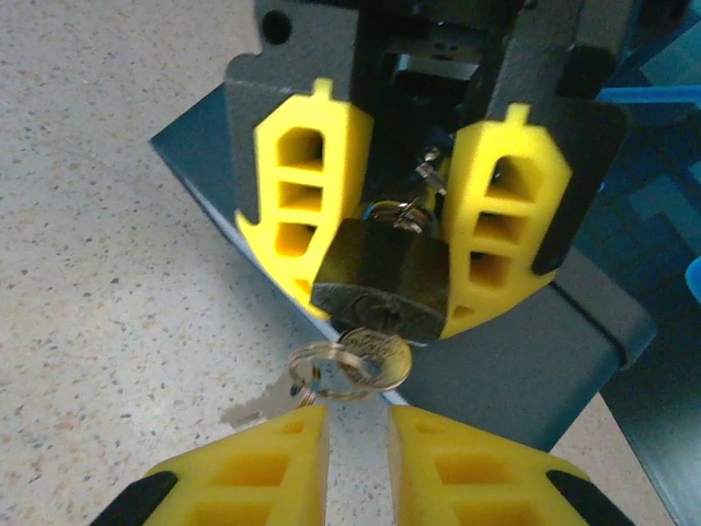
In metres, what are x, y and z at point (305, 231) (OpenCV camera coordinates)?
(-0.012, -0.009, 0.110)

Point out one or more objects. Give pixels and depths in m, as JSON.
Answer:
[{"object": "padlock", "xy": [383, 274], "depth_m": 0.096}]

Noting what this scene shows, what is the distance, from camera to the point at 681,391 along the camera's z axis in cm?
46.0

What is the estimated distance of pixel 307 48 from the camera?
81 mm

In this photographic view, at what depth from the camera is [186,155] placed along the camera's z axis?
0.477 ft

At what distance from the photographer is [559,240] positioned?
9.3 cm

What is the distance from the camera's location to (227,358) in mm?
249

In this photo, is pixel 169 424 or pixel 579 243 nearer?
pixel 169 424

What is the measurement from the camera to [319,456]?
75 millimetres

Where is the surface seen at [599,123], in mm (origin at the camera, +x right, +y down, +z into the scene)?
(45, -26, 77)

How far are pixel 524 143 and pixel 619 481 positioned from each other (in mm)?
498

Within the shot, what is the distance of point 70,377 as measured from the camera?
0.197 meters

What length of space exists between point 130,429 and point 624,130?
0.222 metres

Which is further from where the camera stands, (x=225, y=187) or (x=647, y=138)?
(x=647, y=138)

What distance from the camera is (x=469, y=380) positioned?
12.9 centimetres

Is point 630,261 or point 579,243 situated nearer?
point 630,261

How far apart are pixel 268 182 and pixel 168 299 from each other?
17.7 centimetres
